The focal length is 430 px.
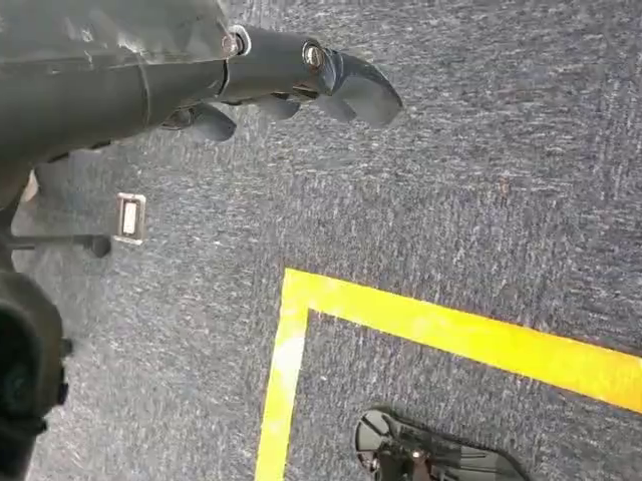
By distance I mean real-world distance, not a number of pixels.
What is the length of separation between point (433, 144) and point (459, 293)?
0.447ft

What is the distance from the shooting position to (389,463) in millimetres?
400

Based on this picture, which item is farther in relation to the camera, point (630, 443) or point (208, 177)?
point (208, 177)

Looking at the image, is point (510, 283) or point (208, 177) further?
point (208, 177)

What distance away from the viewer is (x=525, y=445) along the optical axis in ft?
1.16

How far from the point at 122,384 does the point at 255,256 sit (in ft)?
1.05

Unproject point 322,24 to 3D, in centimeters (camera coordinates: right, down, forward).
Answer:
(0.1, -23.4, 46.5)

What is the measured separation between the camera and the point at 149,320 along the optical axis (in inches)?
23.50

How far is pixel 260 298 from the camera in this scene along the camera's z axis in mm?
497

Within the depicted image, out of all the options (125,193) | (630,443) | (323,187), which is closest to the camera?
(630,443)

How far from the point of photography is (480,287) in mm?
376

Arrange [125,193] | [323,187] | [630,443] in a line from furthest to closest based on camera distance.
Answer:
1. [125,193]
2. [323,187]
3. [630,443]

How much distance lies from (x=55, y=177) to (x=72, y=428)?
439 millimetres

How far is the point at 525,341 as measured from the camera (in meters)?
0.36

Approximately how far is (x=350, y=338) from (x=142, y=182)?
15.19 inches

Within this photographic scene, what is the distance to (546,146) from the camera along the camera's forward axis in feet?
1.17

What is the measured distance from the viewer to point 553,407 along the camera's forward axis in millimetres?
346

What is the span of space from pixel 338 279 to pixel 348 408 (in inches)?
5.15

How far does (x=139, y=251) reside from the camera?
2.009 feet

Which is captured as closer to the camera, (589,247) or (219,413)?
(589,247)

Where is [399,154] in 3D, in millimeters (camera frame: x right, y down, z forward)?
(75, -82, 417)

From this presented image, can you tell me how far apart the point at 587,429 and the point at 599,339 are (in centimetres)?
6.9

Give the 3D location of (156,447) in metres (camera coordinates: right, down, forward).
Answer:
(-0.229, 0.290, 0.581)
